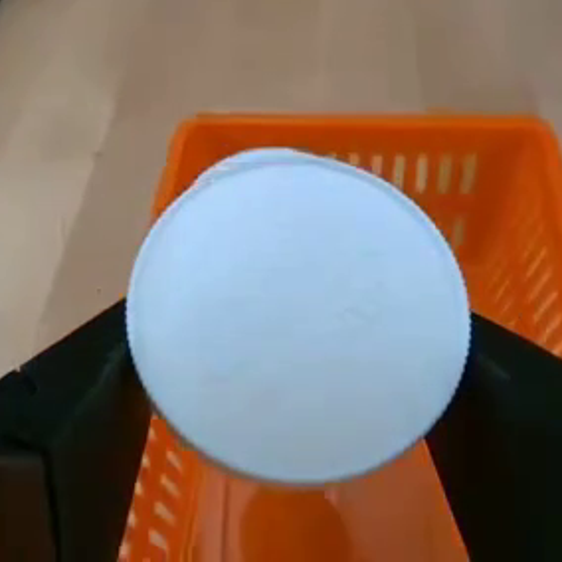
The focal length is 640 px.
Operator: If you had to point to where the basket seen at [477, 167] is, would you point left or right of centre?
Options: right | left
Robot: right
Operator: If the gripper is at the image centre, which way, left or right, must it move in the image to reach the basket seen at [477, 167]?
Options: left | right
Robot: right
